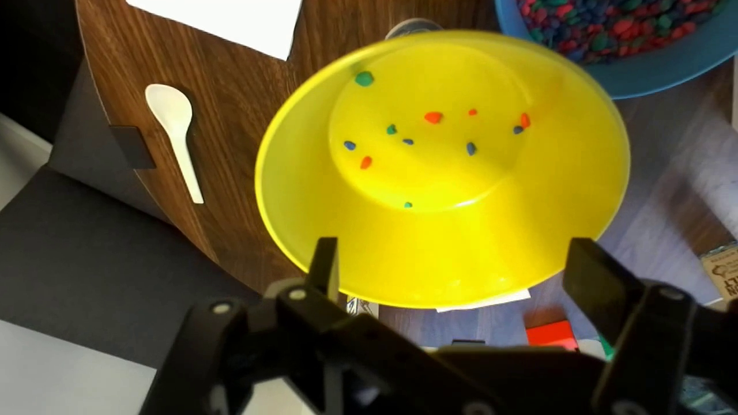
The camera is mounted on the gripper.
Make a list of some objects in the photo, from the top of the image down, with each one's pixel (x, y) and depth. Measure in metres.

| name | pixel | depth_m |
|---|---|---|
| small colored pebble | [622, 26] | 0.276 |
| blue bowl | [714, 42] | 0.268 |
| small colored pebble | [364, 79] | 0.227 |
| white plastic spoon | [169, 106] | 0.371 |
| dark gray chair | [88, 258] | 1.284 |
| red block | [560, 333] | 0.609 |

